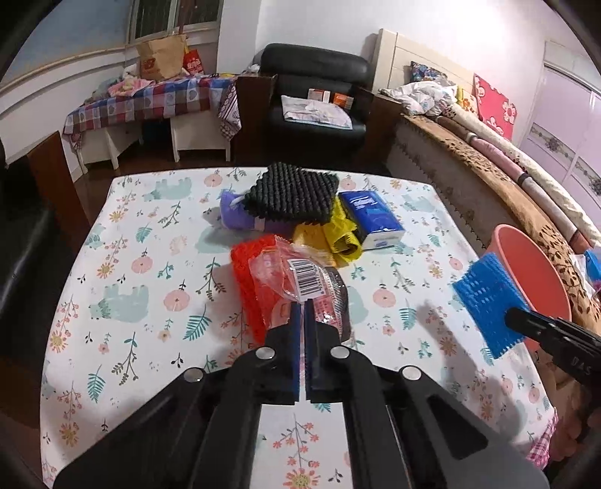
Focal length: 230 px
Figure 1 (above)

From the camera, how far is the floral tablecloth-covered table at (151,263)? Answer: 187 mm
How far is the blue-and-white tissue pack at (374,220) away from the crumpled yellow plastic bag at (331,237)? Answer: 57 mm
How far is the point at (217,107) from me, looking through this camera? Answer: 1022 mm
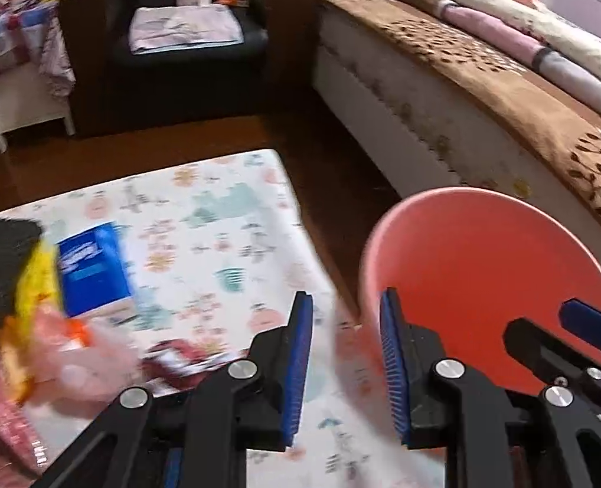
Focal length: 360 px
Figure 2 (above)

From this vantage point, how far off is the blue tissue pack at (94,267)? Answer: 224 mm
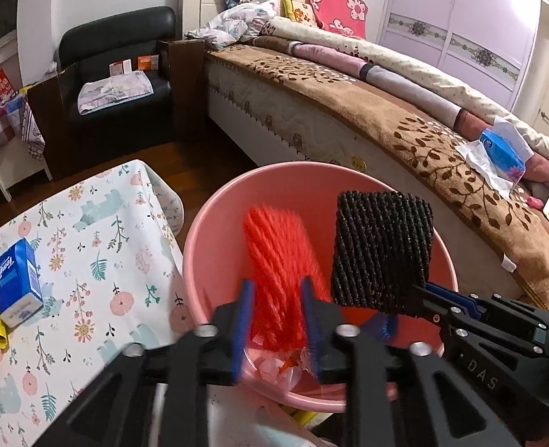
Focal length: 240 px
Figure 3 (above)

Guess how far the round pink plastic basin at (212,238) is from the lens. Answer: 188 mm
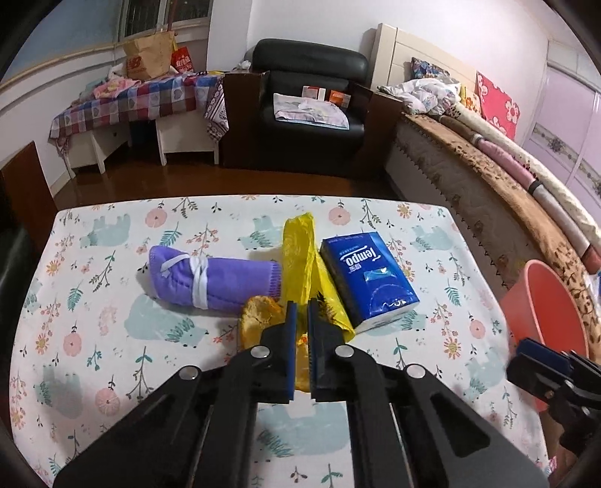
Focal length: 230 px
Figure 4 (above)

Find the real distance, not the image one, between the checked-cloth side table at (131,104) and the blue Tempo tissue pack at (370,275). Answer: 1386 mm
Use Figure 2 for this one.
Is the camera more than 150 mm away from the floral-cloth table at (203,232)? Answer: Yes
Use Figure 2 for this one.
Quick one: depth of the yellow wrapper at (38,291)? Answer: 206 mm
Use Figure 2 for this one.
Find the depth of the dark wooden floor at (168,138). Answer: 1187 mm
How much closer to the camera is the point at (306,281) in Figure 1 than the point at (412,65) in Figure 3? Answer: 435 mm
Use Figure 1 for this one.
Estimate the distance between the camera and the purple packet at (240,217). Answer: 221 mm
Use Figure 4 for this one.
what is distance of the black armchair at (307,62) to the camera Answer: 1148 mm
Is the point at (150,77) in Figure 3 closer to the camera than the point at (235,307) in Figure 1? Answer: No
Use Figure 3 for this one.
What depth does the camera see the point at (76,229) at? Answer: 195 mm
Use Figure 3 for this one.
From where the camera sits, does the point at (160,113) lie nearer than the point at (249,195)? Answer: No
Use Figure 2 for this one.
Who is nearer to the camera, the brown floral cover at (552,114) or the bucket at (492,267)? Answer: The bucket
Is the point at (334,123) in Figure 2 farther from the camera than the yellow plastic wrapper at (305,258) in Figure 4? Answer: Yes
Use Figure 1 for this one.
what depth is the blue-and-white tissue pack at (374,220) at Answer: 232 mm
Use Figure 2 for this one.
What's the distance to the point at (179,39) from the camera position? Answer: 987 mm
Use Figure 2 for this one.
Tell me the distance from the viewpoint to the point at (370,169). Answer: 1157 mm
